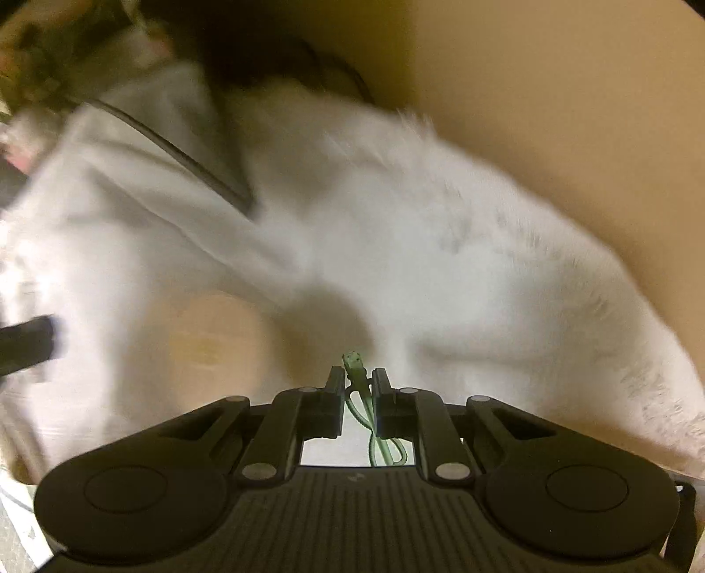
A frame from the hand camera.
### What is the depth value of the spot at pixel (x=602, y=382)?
20.5 cm

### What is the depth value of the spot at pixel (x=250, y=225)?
28.6 cm

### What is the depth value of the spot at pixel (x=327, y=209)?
26.4 cm

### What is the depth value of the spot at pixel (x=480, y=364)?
23.3 cm

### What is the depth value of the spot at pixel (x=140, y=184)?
29.4 cm

